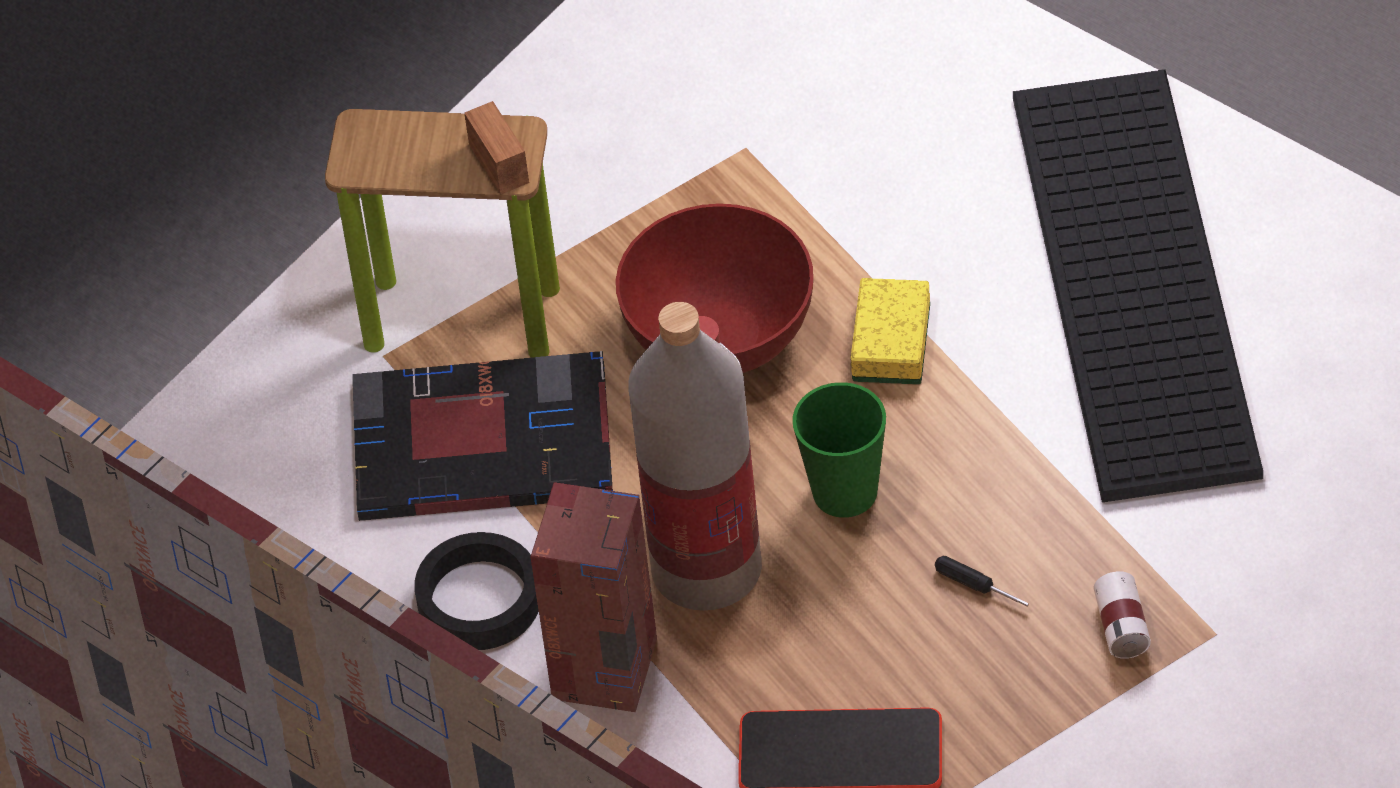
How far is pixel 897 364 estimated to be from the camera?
4746 mm

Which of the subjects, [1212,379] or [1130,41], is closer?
[1212,379]

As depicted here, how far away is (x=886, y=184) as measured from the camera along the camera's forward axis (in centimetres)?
490.0

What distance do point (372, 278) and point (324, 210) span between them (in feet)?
3.43

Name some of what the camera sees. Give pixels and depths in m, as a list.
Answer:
- book [479, 434]: 4.745 m
- bowl [720, 278]: 4.832 m

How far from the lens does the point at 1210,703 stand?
14.925ft

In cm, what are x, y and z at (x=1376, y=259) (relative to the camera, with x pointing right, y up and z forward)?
(55.3, 11.0, 481.4)

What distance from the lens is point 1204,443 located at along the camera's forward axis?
468.6cm

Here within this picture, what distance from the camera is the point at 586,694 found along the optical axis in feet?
15.01

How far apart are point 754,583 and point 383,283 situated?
17.40 inches

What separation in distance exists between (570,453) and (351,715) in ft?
2.31

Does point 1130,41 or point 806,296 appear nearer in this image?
point 806,296

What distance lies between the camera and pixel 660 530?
180.11 inches

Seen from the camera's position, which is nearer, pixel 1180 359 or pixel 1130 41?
pixel 1180 359

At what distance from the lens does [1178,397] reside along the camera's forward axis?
471.7 centimetres

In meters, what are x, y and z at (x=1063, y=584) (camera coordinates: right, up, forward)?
(0.286, -0.150, 4.629)

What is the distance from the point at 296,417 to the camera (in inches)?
188.50

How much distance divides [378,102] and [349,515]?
1.23m
